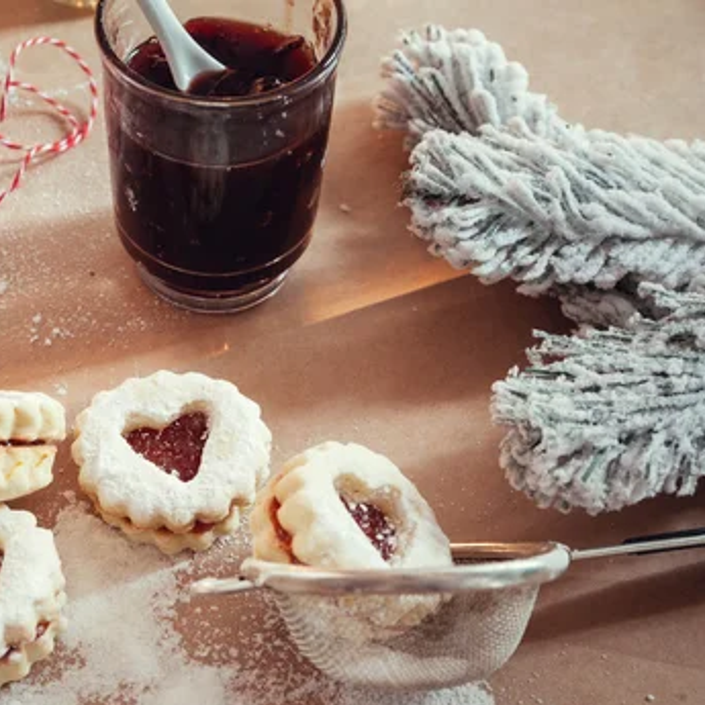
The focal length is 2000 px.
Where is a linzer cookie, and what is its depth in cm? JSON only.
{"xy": [172, 458], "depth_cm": 51.4}
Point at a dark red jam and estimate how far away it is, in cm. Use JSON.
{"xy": [211, 186], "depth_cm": 50.7}
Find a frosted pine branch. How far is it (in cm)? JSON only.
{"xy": [560, 186], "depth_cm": 53.4}
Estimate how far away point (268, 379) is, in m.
0.546
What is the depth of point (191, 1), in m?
0.536
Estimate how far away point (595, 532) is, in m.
0.518
